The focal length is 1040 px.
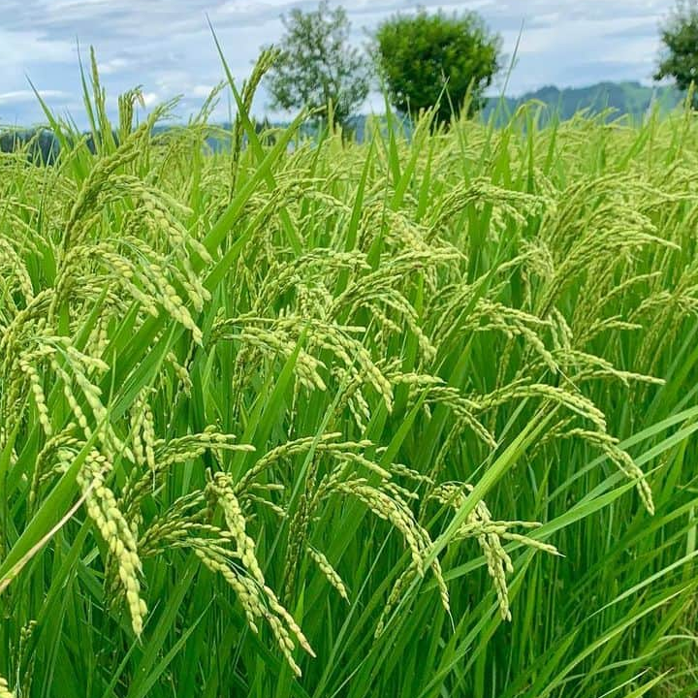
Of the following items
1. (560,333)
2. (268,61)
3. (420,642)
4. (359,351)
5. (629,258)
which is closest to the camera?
(359,351)

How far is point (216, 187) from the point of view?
3029mm

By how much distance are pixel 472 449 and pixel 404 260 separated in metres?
0.79

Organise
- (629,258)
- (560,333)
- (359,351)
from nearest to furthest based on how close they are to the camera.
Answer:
(359,351), (560,333), (629,258)

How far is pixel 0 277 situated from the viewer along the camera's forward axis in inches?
57.5

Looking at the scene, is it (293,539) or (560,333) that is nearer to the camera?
(293,539)

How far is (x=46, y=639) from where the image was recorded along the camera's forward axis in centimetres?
128

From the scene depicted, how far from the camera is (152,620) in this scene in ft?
4.83

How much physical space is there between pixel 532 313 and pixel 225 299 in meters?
0.77

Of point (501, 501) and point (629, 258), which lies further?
point (629, 258)

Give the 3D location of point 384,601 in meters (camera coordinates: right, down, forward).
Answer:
(0.06, 0.43, 1.76)

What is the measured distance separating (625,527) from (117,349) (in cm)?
156

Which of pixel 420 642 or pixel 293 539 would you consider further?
pixel 420 642

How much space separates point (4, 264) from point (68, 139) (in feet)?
6.09

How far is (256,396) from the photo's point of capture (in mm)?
1822

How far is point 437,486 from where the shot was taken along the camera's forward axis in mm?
1691

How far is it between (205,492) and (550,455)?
4.43 feet

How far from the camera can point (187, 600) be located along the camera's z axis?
1.56 meters

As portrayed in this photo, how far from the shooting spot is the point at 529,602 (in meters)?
1.99

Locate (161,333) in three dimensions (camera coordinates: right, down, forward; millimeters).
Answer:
(-253, -20, 1405)

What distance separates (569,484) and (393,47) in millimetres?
39909

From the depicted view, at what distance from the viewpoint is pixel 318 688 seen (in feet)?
4.97

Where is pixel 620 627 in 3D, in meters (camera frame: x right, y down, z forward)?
(0.53, 0.54, 2.02)
